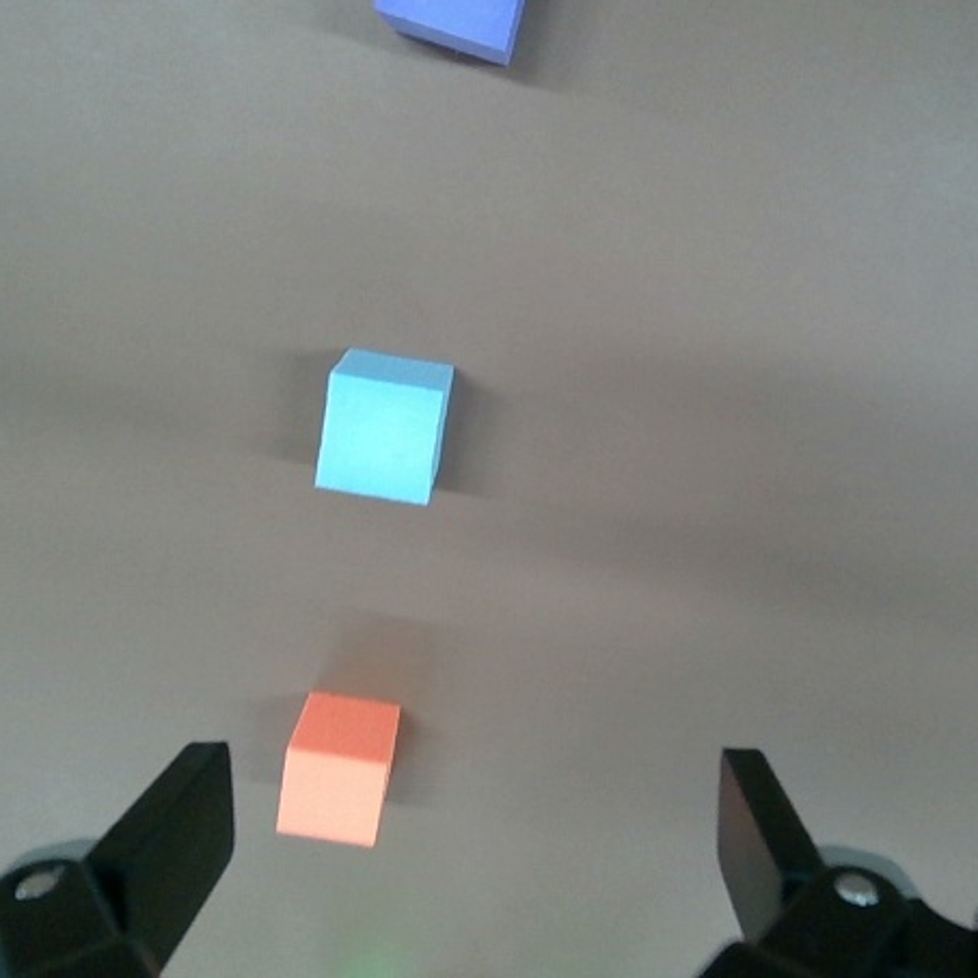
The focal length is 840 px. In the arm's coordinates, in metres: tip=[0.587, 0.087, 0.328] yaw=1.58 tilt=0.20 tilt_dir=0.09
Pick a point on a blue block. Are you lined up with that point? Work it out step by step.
Blue block: pixel (387, 400)
Where the gripper would land: (503, 385)
Offset right in the image ~ -0.058 m
Offset up in the image ~ 0.008 m
Image right, in the arm's axes = (cos(yaw), sin(yaw)) = (cos(1.58), sin(1.58)) = (-0.009, 1.000)
Image up, in the arm's axes = (-sin(yaw), cos(yaw)) = (-1.000, -0.009)
Move = offset right * image right + offset up * image up = -0.058 * (-0.009, 1.000) + 0.008 * (-1.000, -0.009) = (-0.007, -0.058) m
Goal = tip + move = (0.587, 0.087) + (-0.007, -0.058) = (0.580, 0.029) m
Distance to move = sqrt((-0.007)**2 + (-0.058)**2) = 0.058 m
Lined up (within 0.02 m)? 0.058 >= 0.02, so no
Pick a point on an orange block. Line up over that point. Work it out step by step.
Orange block: pixel (340, 761)
Where the gripper would land: (503, 385)
Offset right in the image ~ -0.102 m
Offset up in the image ~ -0.215 m
Image right, in the arm's axes = (cos(yaw), sin(yaw)) = (cos(1.58), sin(1.58)) = (-0.009, 1.000)
Image up, in the arm's axes = (-sin(yaw), cos(yaw)) = (-1.000, -0.009)
Move = offset right * image right + offset up * image up = -0.102 * (-0.009, 1.000) + (-0.215) * (-1.000, -0.009) = (0.216, -0.100) m
Goal = tip + move = (0.587, 0.087) + (0.216, -0.100) = (0.803, -0.013) m
Distance to move = sqrt(0.216**2 + (-0.100)**2) = 0.238 m
Lined up before the move (within 0.02 m)? 0.238 >= 0.02, so no
